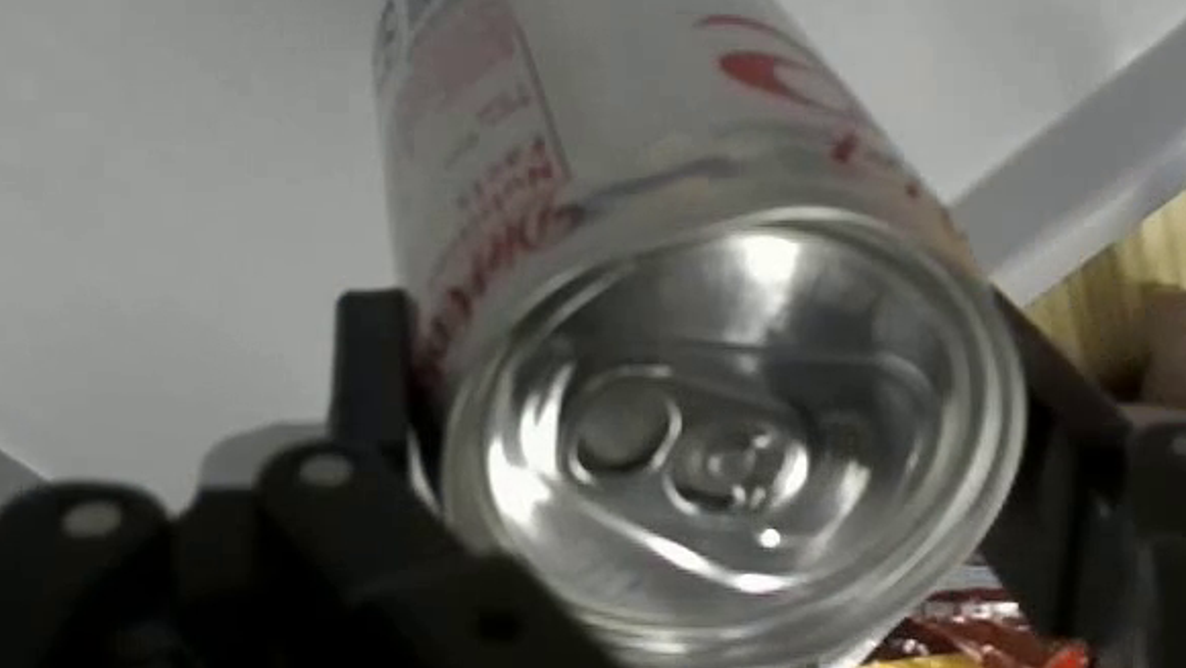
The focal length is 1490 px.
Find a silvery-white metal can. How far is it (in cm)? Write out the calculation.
Location: (713, 331)
Endpoints: (443, 448), (864, 112)
Span in the image = √((864 − 443)² + (448 − 112)²) = 539 px
Physical span ≈ 5.5 cm
Depth = focal length × physical span ÷ span in the image = 1490 × 5.5 ÷ 539 = 15.2 cm
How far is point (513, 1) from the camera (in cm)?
17.3
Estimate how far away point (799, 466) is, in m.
0.14
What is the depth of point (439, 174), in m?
0.16
